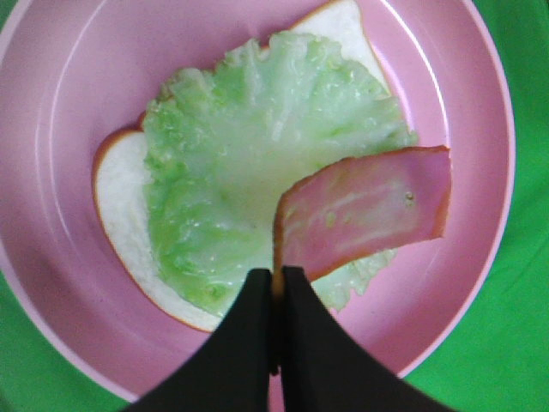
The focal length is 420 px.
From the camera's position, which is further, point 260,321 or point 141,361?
point 141,361

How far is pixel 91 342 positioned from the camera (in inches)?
6.16

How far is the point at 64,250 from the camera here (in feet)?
0.524

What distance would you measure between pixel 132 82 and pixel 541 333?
255 mm

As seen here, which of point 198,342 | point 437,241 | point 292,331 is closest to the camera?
point 292,331

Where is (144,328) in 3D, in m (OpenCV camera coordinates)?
(-0.052, 0.057, 0.173)

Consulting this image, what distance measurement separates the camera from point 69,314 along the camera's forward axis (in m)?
0.155

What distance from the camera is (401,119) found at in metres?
0.176

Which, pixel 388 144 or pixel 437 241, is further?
pixel 437 241

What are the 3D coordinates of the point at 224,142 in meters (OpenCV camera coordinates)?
(-0.018, -0.017, 0.161)

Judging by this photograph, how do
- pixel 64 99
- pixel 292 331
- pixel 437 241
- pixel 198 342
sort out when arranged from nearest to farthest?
pixel 292 331
pixel 64 99
pixel 198 342
pixel 437 241

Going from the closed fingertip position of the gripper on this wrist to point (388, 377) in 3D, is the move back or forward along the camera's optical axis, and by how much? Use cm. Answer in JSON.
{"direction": "back", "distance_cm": 5.2}

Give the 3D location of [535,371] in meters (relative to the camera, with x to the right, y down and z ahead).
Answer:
(0.152, 0.106, 0.246)

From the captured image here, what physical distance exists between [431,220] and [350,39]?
8.1 cm

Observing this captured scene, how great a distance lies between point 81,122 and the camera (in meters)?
0.163

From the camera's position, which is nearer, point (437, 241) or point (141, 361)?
point (141, 361)

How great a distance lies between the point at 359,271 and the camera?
182 mm

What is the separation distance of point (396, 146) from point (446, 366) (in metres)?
0.132

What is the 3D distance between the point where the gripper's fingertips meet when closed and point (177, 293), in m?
0.058

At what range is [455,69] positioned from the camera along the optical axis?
190 millimetres

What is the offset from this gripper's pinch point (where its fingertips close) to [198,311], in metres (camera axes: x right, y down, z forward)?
(-0.029, 0.017, 0.048)

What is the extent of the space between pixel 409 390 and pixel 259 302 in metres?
0.040

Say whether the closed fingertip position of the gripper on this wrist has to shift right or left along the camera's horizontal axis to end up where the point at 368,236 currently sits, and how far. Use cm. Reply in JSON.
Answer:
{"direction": "right", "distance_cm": 3.6}

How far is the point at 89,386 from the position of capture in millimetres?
185

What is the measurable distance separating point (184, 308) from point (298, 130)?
0.083 m

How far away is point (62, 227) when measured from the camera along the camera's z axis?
16.0 centimetres

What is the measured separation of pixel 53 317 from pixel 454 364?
0.199 meters
